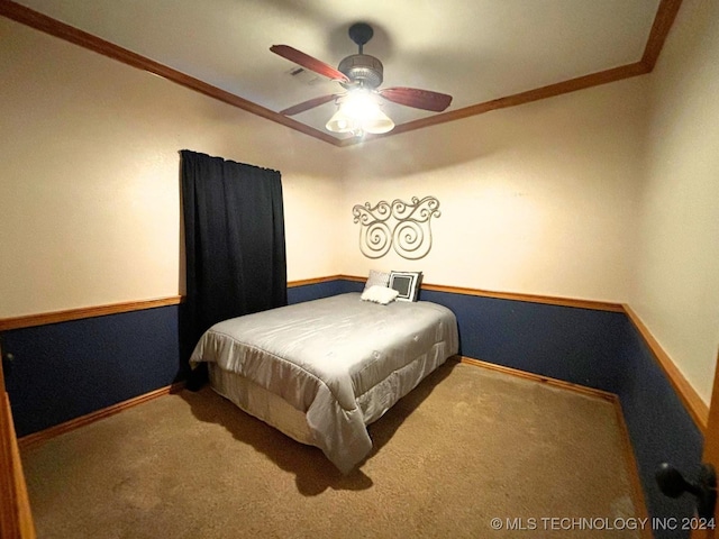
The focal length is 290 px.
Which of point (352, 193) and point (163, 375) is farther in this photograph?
point (352, 193)

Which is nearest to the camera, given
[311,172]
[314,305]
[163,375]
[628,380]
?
[628,380]

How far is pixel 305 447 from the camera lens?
1798 mm

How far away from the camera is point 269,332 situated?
203cm

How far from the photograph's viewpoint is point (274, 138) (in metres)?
3.04

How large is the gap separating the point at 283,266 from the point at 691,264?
9.37 feet

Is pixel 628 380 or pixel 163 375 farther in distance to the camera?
pixel 163 375

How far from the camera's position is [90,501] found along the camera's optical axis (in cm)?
140

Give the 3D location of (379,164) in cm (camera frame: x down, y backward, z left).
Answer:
(-125, -349, -23)

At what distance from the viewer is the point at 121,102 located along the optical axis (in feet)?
6.66

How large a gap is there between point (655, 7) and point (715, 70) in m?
0.94

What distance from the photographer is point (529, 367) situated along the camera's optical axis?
262 cm

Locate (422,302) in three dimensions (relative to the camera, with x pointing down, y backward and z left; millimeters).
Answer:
(339, -2992, -650)

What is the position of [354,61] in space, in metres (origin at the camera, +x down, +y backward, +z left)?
(-1.24, -1.74, 0.03)

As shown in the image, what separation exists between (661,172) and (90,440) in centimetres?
370

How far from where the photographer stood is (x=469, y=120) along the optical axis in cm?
281

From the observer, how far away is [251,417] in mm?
2086

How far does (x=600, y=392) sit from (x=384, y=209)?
259 centimetres

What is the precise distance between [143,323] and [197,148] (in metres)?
1.46

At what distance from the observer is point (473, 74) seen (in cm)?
224

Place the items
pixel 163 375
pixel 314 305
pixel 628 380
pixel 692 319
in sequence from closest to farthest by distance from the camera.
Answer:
1. pixel 692 319
2. pixel 628 380
3. pixel 163 375
4. pixel 314 305

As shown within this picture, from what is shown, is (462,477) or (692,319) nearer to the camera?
(692,319)

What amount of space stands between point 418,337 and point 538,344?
1.17 m
